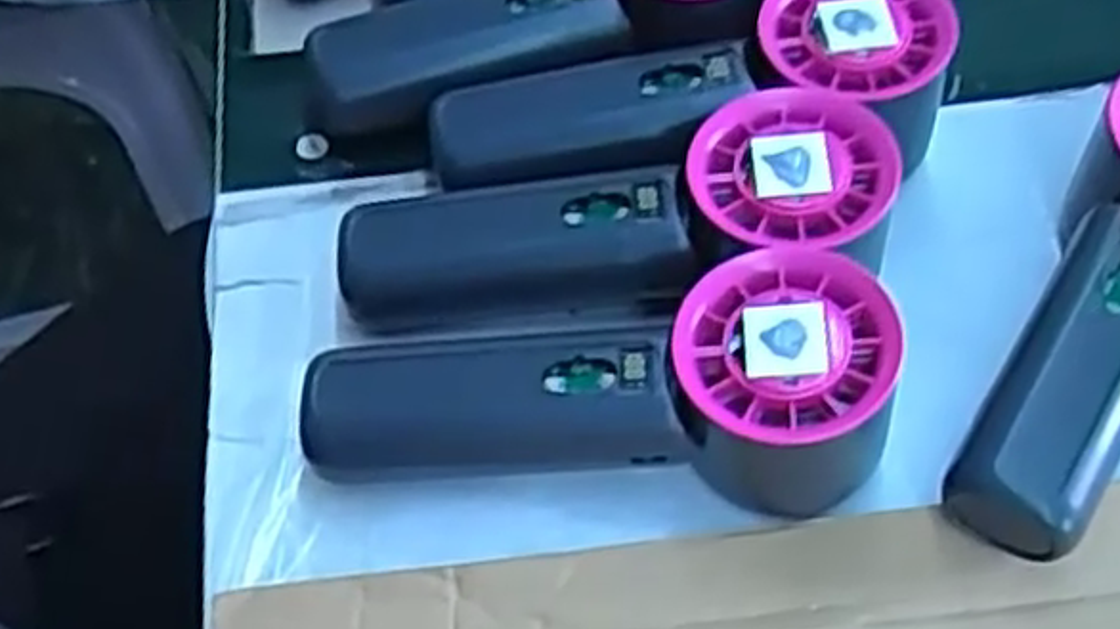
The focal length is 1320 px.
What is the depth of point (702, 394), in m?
0.324
